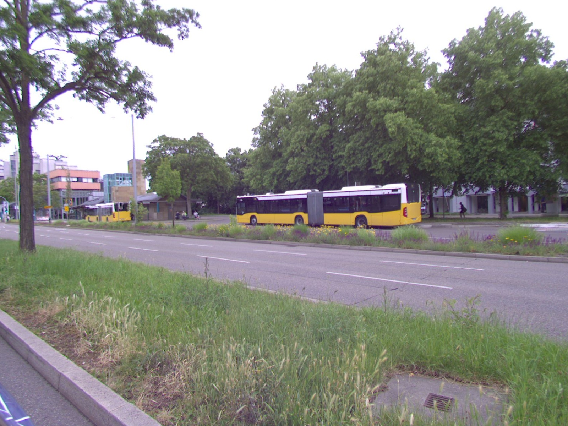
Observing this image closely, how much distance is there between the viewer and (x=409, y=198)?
2368 cm

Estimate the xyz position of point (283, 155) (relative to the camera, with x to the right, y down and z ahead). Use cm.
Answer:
(-8, -578, 3679)

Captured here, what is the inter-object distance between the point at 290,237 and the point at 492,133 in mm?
17304

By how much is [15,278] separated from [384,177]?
27.3 metres

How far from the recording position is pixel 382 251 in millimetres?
14620

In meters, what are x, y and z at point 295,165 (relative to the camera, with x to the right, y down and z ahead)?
(0.99, -4.11, 31.37)

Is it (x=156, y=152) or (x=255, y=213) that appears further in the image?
(x=156, y=152)

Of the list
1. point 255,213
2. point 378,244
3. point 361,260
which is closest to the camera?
point 361,260

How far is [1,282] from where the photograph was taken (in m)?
6.99

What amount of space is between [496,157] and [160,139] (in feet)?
145

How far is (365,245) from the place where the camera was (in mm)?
15751

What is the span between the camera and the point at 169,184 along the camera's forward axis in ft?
92.2

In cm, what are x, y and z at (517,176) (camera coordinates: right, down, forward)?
(1658, -251, 2560)

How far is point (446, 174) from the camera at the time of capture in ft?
81.8

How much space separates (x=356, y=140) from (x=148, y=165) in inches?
1357

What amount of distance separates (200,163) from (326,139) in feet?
86.0

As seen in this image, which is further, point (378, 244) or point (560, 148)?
point (560, 148)

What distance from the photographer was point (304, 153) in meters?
31.8

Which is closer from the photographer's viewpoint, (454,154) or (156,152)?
(454,154)

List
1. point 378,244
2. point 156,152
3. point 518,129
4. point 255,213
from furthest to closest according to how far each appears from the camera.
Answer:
point 156,152 → point 255,213 → point 518,129 → point 378,244

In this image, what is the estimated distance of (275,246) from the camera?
718 inches

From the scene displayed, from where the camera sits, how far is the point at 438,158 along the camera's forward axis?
77.9ft

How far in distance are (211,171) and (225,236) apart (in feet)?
99.7
